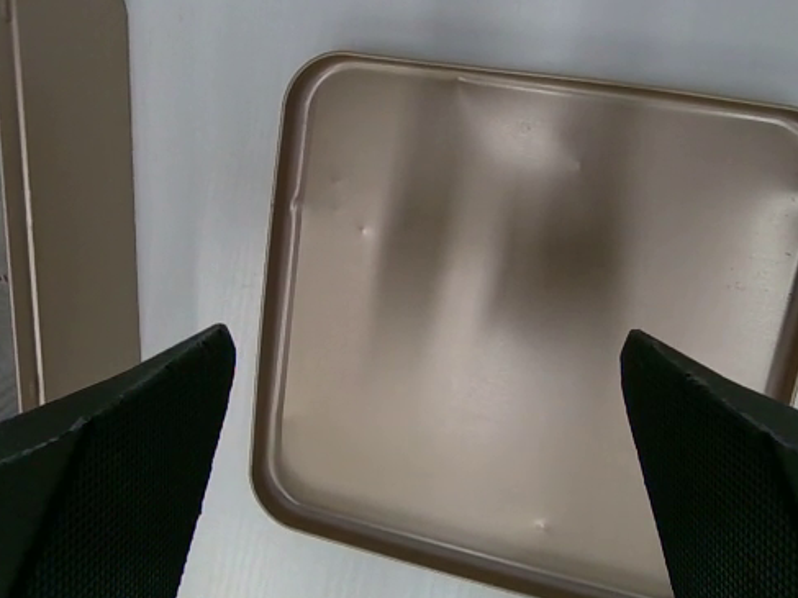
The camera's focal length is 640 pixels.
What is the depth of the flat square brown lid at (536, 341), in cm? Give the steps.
True size ≈ 19.0 cm
Edge pixels: (502, 587), (573, 79)
Size in pixels = sqrt((573 - 502)^2 + (587 - 79)^2) = 513 px
Distance from the camera = focal length * true size / size in pixels = 640 * 19.0 / 513 = 23.7 cm
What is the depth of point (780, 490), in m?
0.082
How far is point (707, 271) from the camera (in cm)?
21.3
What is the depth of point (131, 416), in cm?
10.1
